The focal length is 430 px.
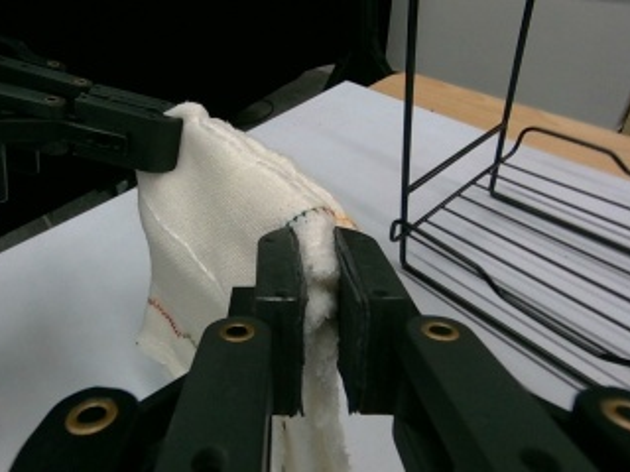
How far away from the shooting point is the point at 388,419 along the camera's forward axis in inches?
9.00

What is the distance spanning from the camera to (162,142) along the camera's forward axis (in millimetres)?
160

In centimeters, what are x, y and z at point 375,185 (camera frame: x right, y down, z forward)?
(5.1, -4.3, 37.5)

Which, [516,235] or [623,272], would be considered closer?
[623,272]

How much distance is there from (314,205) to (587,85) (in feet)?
4.812

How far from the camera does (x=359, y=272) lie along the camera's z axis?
0.085 meters

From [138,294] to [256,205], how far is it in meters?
0.219

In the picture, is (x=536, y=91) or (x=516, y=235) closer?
(x=516, y=235)

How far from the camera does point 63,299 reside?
1.012 ft

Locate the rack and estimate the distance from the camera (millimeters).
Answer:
[552, 258], 299 millimeters

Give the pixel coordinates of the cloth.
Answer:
(205,236)

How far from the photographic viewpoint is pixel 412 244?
0.320 m

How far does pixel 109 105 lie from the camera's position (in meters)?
0.155

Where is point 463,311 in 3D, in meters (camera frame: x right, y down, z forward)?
(0.091, 0.047, 0.273)

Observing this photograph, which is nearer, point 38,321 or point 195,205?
point 195,205

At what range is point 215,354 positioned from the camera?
0.062 metres

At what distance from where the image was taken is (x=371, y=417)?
0.753 ft

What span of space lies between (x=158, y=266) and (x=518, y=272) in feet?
0.761

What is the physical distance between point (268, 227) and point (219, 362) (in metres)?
0.064
